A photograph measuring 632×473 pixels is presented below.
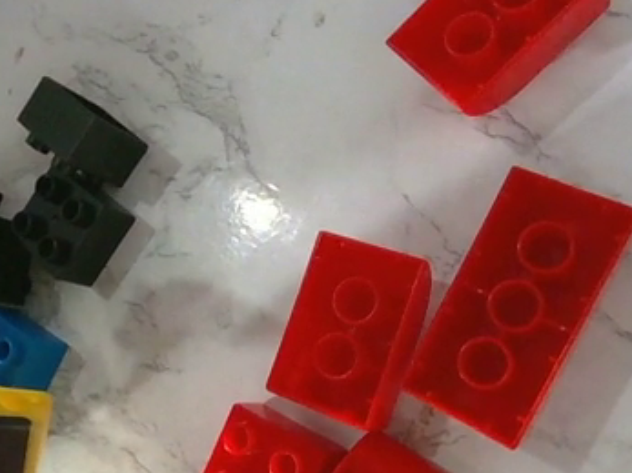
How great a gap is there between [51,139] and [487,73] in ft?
0.46

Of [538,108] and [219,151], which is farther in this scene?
[219,151]

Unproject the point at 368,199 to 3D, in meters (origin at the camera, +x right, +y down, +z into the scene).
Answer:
(0.015, -0.011, 0.226)

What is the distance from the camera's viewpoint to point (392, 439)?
200 mm

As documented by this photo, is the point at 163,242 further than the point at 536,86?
Yes

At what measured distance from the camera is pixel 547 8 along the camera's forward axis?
198 mm

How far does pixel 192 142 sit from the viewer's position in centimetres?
25.3

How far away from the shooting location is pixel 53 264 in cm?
24.1

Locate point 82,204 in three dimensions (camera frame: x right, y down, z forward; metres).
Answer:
(-0.079, -0.011, 0.237)

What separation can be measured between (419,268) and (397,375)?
3.0 centimetres

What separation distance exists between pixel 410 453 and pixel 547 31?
11.5 centimetres

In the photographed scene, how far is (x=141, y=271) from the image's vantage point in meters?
0.25

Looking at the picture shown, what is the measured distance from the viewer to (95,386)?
247 millimetres

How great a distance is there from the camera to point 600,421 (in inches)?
7.53

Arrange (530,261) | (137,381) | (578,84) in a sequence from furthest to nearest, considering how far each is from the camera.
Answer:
(137,381)
(578,84)
(530,261)

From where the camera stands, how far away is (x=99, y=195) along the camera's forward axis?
0.820 ft

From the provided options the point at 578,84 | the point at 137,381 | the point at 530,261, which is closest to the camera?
the point at 530,261

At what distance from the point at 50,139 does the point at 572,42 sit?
0.535 ft

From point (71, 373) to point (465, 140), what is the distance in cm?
15.7

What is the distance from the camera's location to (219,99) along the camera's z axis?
9.96 inches

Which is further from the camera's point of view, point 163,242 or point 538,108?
point 163,242

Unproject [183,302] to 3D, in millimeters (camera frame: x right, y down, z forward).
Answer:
(-46, 23, 242)

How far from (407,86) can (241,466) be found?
0.12 metres
